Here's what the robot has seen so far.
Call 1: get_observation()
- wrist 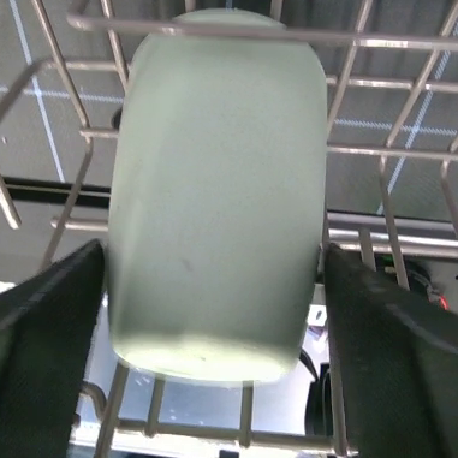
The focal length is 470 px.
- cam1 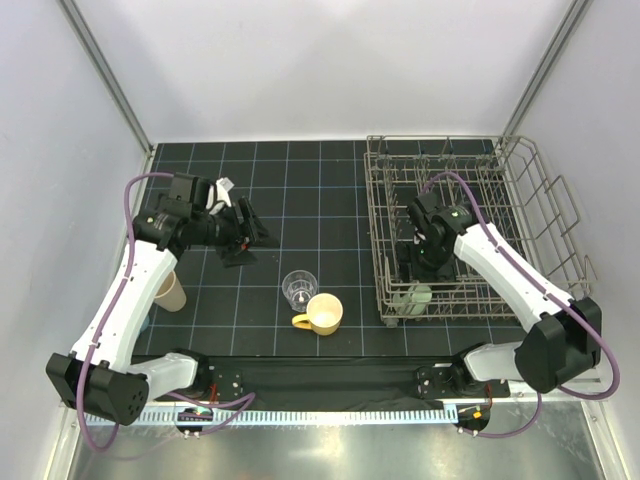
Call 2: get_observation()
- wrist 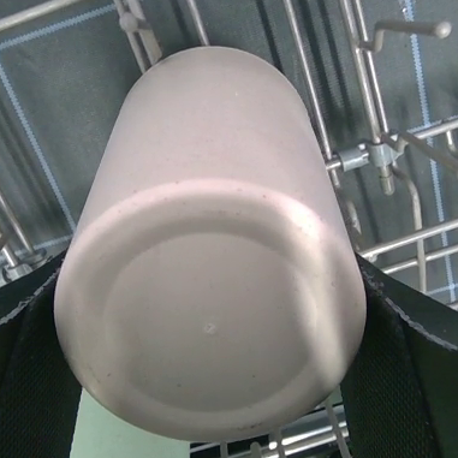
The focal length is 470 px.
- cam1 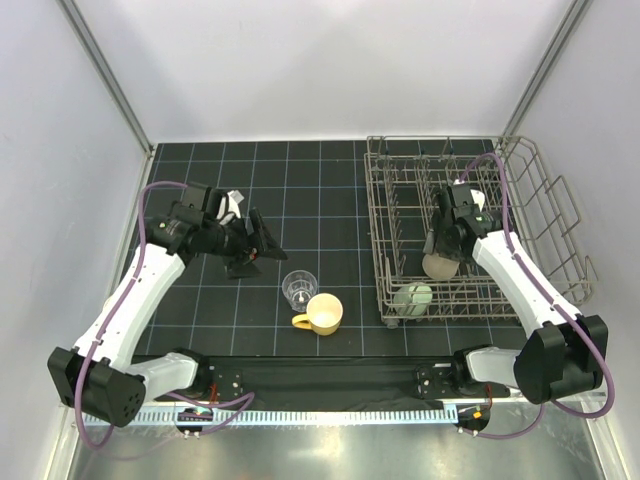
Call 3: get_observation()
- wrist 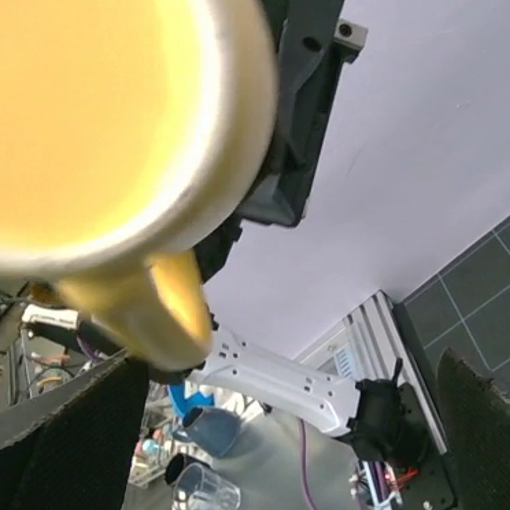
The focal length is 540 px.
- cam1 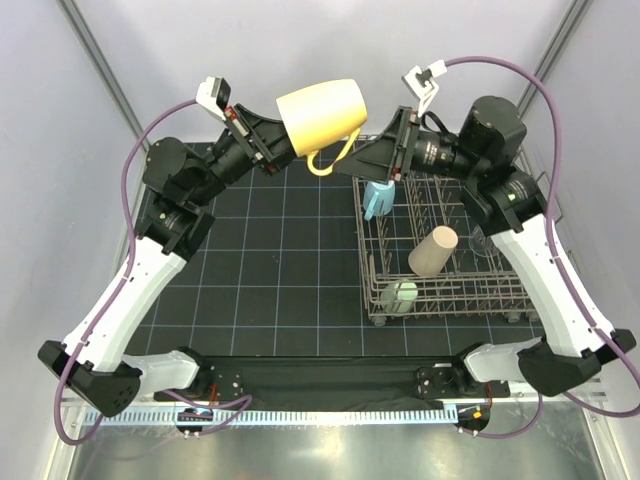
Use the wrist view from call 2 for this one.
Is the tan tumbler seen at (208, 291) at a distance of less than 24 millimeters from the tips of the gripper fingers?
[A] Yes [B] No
B
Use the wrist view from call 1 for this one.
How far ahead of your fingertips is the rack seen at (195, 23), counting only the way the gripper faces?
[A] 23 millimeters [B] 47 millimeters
B
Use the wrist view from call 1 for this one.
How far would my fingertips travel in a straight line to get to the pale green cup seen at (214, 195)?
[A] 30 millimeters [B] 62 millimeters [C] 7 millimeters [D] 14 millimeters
A
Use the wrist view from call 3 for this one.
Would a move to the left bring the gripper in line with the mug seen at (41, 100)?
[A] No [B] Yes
B
